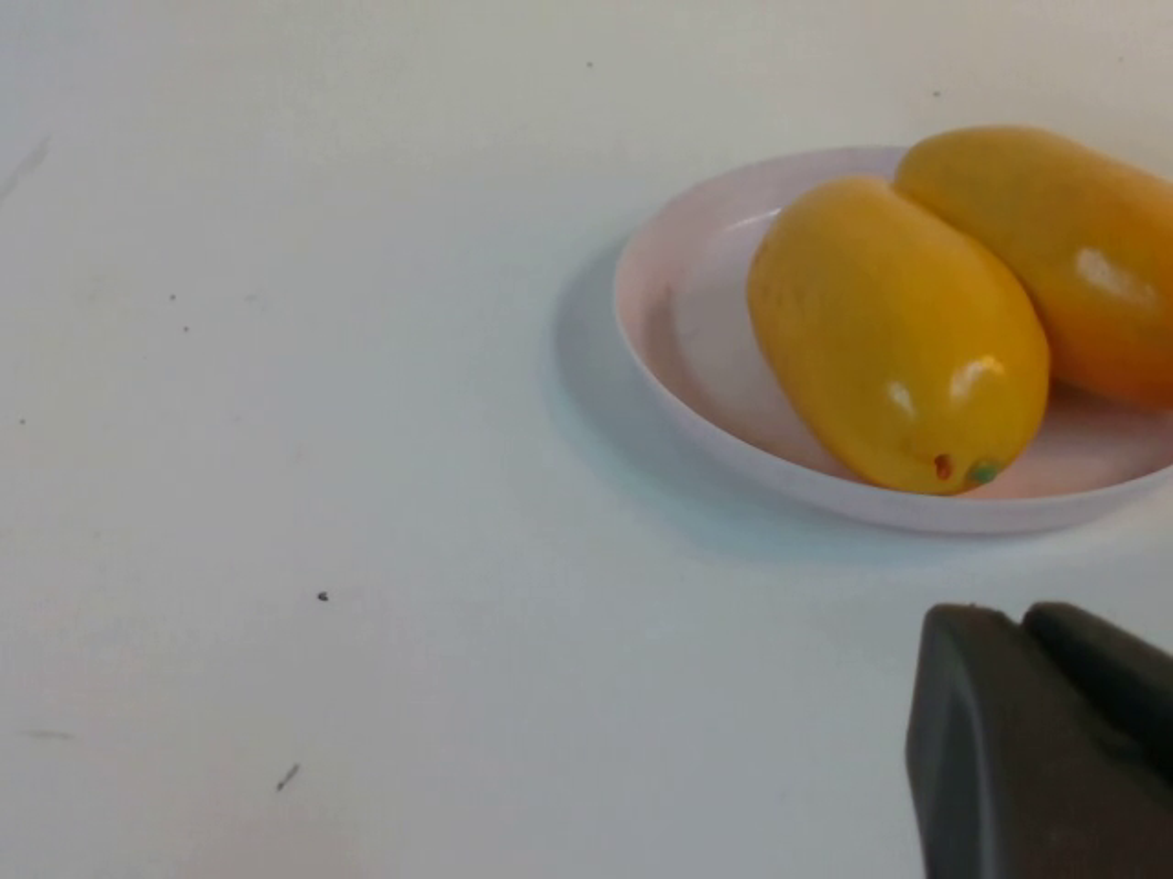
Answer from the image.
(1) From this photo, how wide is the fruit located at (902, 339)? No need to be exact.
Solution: Around 0.06 metres
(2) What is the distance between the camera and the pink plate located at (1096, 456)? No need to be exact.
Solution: Around 0.29 metres
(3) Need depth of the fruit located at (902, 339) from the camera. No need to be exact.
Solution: Around 0.26 metres
